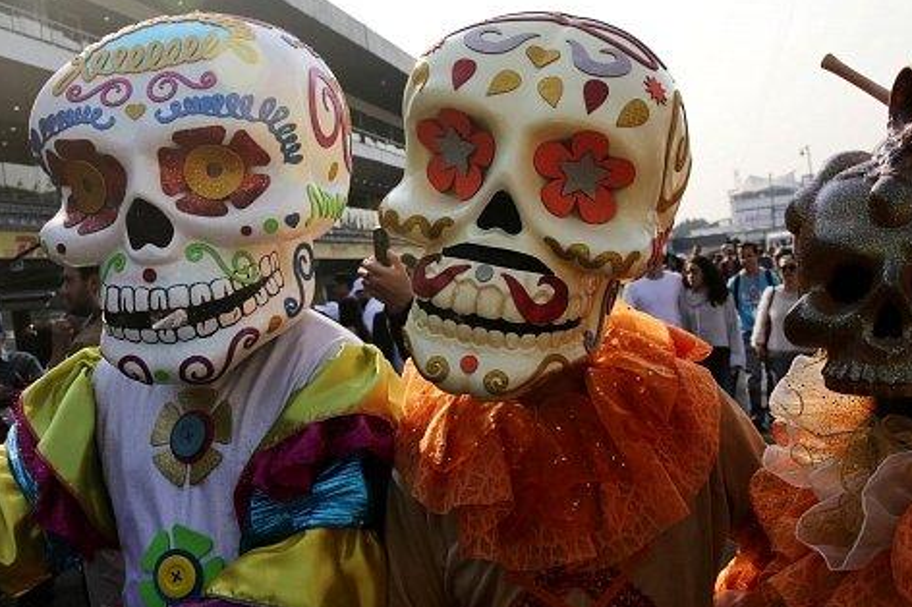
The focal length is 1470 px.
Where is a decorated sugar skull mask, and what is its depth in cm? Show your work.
Position in the image: (530, 192)
Opposite edges: (472, 393), (584, 22)
Span in pixels = √((584 − 472)² + (393 − 22)²) = 388 px
Real span ≈ 59.3 cm
Distance = focal length × real span ÷ span in pixels = 1470 × 59.3 ÷ 388 = 224.7 cm
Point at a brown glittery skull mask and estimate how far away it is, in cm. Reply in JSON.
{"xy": [901, 269], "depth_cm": 199.3}
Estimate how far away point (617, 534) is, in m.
2.286
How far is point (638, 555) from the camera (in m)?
2.341
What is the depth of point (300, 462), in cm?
236.8
